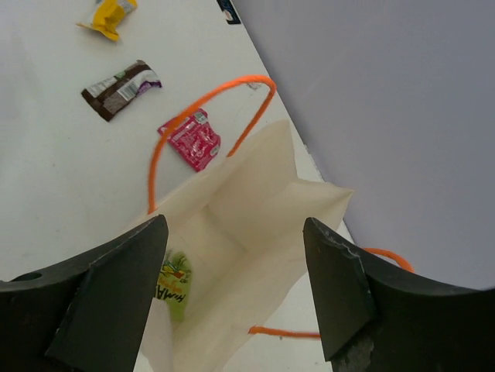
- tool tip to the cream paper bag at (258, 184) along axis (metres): 0.124
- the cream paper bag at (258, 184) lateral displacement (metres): 0.017 right
